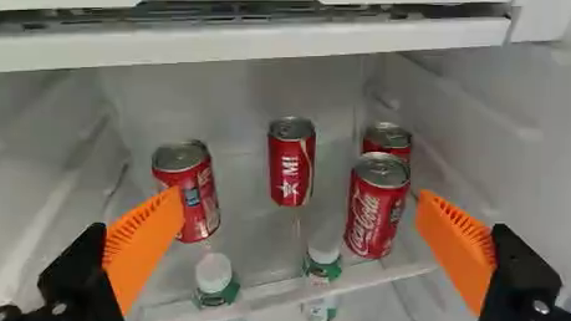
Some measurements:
1. If the gripper fingers can only open to 3.1cm, is the red soda can @ (381,173) narrow enough to fit between them?
A. No B. Yes
A
2. Is it left or right that the red soda can @ (381,173) needs to move in order to be horizontally centred in the image?
A. right B. left
B
